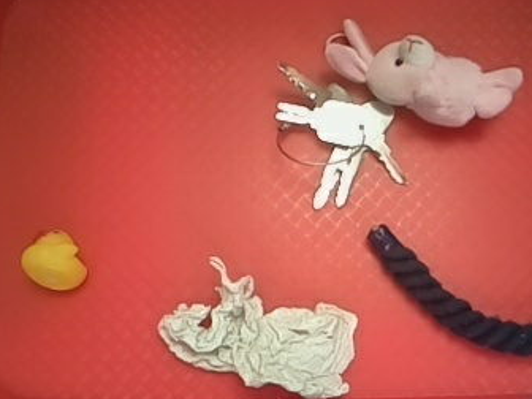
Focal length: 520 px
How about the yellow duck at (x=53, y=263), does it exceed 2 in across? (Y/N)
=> N
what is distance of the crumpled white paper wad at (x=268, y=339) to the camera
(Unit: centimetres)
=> 26.6 cm
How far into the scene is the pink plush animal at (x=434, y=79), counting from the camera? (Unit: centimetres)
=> 26.6 cm
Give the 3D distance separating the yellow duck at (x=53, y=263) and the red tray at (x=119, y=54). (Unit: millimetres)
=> 129 mm
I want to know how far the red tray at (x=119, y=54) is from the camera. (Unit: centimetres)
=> 30.1 cm
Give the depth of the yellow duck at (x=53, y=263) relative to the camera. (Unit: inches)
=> 10.7 in
